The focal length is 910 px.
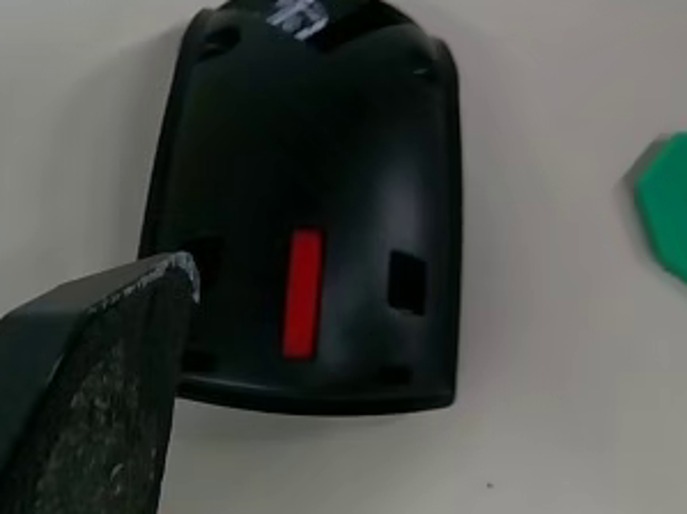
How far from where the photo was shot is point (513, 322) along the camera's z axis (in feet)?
0.602

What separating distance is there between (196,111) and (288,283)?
1.75 inches

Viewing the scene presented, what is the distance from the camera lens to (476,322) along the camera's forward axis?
184 millimetres

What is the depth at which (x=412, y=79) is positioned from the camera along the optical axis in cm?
18.6

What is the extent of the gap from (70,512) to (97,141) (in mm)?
135

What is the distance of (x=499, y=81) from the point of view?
0.215 metres

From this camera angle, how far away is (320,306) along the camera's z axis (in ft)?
0.525

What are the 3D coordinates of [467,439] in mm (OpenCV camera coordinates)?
(23, 34, 170)

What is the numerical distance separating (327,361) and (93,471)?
82 mm

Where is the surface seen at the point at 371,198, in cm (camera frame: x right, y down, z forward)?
(0.5, -1.1, 17.0)

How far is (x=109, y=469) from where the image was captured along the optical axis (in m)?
0.079

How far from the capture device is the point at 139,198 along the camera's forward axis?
190mm

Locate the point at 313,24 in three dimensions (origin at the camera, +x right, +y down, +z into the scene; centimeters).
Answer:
(-0.6, -5.0, 19.1)

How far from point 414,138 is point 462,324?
39 millimetres

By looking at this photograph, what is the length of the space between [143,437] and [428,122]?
11.0 centimetres

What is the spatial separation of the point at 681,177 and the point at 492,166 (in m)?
0.044

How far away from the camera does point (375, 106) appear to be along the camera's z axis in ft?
0.588

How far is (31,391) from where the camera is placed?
69mm
